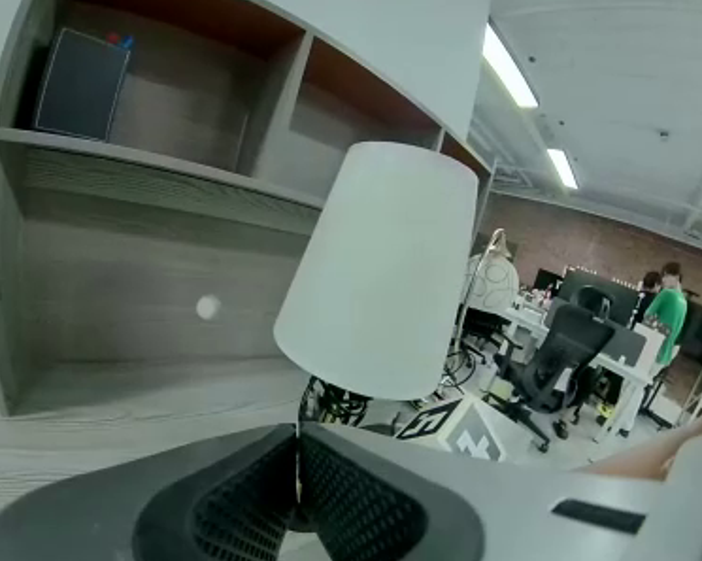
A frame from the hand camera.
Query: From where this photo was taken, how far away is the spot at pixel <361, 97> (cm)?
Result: ~45.7 centimeters
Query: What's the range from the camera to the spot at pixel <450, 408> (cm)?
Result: ~21.6 centimeters
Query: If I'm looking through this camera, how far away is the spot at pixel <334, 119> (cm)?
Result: ~50.1 centimeters
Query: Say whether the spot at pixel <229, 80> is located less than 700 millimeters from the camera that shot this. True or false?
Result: true
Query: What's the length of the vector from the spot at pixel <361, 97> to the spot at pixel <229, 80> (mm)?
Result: ~223 millimeters
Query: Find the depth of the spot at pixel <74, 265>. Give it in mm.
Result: ~293 millimeters
